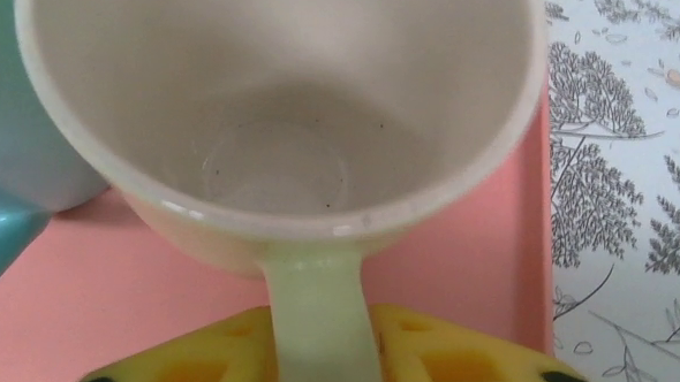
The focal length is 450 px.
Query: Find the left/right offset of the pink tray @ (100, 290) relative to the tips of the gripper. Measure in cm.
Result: For the pink tray @ (100, 290): 7.1 cm left.
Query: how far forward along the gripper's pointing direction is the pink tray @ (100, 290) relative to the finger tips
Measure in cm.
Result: About 4.2 cm, forward only.
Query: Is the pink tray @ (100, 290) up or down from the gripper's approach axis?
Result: You'd move down.
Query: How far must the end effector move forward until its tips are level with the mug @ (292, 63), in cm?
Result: Around 5.4 cm forward.
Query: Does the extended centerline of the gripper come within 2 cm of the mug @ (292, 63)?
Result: Nope.
